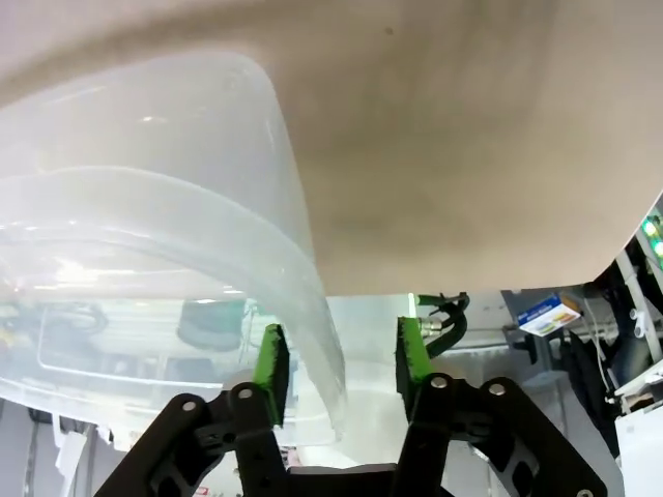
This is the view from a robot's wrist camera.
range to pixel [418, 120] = 14.4 centimetres
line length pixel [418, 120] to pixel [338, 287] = 13.1 centimetres
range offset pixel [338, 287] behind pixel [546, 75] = 12.6 centimetres
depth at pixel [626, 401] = 101.1 centimetres
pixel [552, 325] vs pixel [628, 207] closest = Pixel [628, 207]
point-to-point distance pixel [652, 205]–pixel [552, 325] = 131.0 centimetres
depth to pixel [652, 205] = 17.5 centimetres
